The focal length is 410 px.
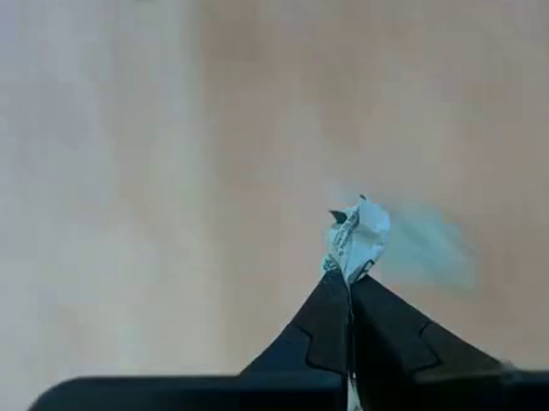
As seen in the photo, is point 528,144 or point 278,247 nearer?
point 528,144

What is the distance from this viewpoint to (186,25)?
0.25 meters

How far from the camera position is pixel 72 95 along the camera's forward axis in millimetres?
287

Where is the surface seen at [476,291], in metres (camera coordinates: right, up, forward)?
(0.088, -0.037, 0.170)

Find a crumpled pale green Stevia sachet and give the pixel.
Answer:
[357,237]

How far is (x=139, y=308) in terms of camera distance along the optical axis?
25.0 centimetres

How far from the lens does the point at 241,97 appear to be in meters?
0.23

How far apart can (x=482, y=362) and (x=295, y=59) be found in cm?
18.8

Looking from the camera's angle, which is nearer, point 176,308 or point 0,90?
point 176,308

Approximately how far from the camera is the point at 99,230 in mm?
268

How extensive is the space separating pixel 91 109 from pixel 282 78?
13.8cm

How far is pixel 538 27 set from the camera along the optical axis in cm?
16.7

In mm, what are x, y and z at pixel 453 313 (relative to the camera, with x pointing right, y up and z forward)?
(79, -48, 174)

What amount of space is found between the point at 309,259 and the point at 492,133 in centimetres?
10.2

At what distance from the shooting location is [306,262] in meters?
0.20

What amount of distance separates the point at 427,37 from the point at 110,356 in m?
0.25

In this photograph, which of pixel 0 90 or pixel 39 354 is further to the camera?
pixel 0 90

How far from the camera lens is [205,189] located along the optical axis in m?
0.23
